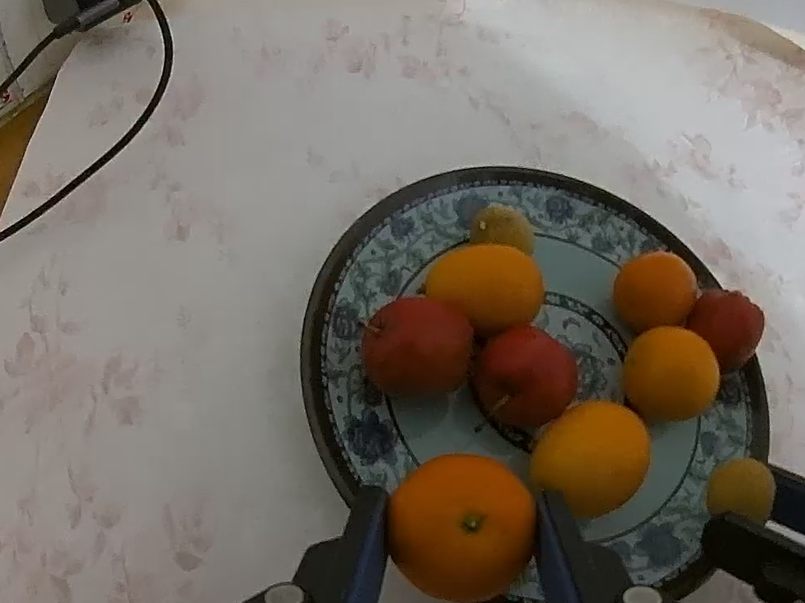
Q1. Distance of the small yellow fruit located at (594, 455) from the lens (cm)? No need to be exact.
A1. 14 cm

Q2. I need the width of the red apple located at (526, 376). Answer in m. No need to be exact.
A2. 0.03 m

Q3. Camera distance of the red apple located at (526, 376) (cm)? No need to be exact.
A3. 15 cm

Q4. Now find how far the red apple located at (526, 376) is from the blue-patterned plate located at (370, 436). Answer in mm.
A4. 50 mm

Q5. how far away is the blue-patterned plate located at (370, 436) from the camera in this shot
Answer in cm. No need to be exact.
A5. 15 cm

